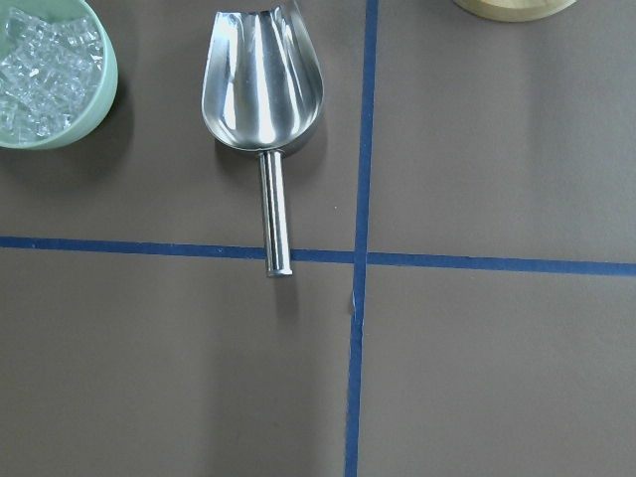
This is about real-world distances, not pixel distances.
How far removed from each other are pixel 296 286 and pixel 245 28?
0.220 m

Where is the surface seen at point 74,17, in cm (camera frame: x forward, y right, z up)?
(38.0, -20.4, 18.3)

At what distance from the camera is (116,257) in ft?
1.303

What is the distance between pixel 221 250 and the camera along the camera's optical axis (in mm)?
390

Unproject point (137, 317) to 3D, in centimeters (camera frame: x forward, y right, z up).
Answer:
(39.1, -15.5, -6.9)

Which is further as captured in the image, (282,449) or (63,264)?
(63,264)

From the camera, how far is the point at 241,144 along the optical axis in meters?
0.360

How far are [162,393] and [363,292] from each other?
7.37 inches

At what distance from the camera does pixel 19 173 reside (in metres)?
0.411

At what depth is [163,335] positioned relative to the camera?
1.272 ft

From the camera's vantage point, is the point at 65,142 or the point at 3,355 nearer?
the point at 65,142

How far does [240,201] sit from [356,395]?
18.7 centimetres

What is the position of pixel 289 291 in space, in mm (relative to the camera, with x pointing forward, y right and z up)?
(382, -25, -46)

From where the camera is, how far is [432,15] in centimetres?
39.2

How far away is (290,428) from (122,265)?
19.7 cm

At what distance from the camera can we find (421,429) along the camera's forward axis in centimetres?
36.4

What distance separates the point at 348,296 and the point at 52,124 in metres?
0.275

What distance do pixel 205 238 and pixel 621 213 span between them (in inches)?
13.39

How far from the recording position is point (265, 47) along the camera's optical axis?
0.379 metres

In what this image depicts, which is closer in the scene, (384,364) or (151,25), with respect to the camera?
(384,364)

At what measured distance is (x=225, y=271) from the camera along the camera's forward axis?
1.274 ft
